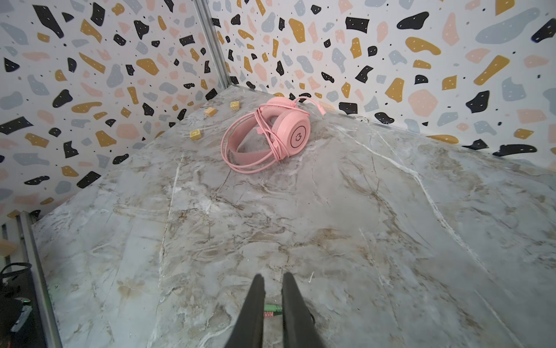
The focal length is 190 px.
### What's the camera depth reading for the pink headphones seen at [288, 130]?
roughly 16.5 inches

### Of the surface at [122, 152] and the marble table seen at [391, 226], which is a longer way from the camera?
the surface at [122, 152]

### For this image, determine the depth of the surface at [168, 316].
roughly 12.2 inches

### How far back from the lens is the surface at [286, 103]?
roughly 18.4 inches

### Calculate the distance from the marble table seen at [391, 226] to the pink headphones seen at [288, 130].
roughly 10.1 inches

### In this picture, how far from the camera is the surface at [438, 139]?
roughly 18.5 inches

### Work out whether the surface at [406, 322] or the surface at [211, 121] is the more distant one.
the surface at [211, 121]

